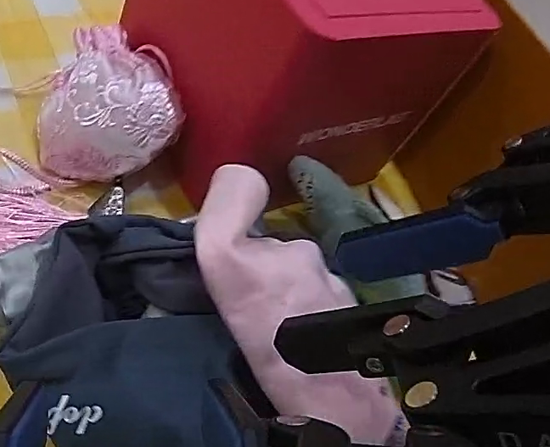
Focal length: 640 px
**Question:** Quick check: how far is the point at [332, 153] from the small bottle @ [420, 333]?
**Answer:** I don't see the small bottle anywhere in the frame.

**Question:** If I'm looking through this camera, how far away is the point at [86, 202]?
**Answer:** 25.5 cm

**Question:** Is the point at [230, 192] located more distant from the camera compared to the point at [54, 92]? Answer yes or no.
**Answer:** no

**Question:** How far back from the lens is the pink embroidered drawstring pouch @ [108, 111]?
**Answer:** 24.5 cm

